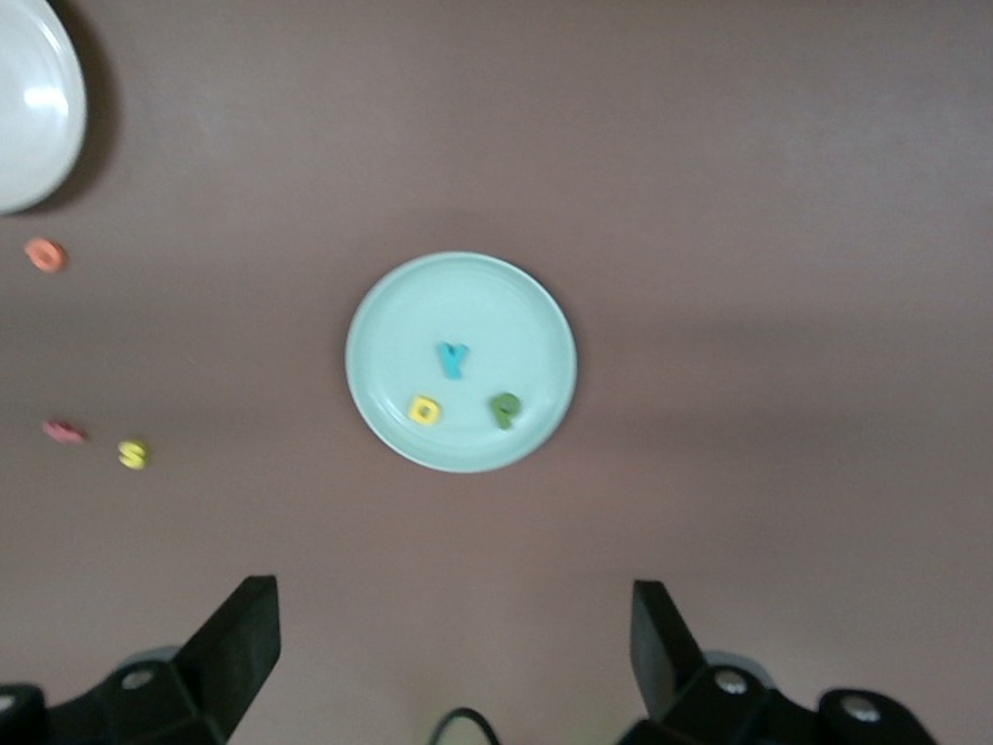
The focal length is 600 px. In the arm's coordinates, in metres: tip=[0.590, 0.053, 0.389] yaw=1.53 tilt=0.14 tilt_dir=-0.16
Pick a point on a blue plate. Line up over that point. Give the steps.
Blue plate: at (460, 349)
Where the gripper would land: (491, 333)
Gap right in the image: about -0.028 m
Gap up in the image: about -0.015 m
Image right, in the arm's axes = (cos(yaw), sin(yaw)) = (cos(1.53), sin(1.53)) = (0.041, 0.999)
Image up, in the arm's axes = (-sin(yaw), cos(yaw)) = (-0.999, 0.041)
Move = gap right * image right + gap up * image up = -0.028 * (0.041, 0.999) + (-0.015) * (-0.999, 0.041) = (0.014, -0.029) m
Goal = tip + move = (0.590, 0.053) + (0.014, -0.029) = (0.604, 0.024) m
Distance to move = sqrt(0.014^2 + (-0.029)^2) = 0.032 m
Lined up already (within 0.02 m)? 0.032 >= 0.02, so no
